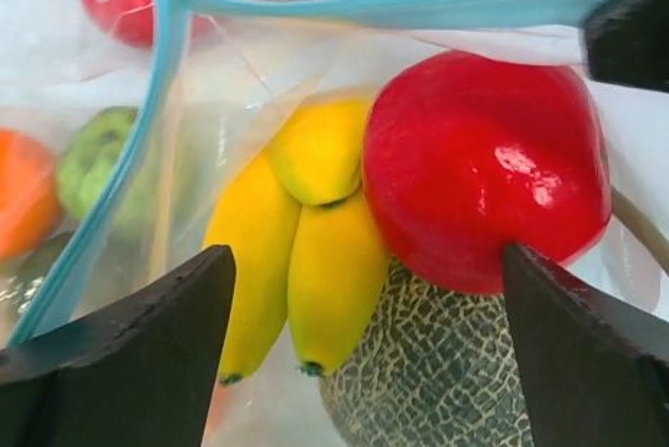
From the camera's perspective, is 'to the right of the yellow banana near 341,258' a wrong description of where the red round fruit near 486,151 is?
No.

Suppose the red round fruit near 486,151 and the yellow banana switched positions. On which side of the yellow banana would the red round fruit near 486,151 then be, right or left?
Left.

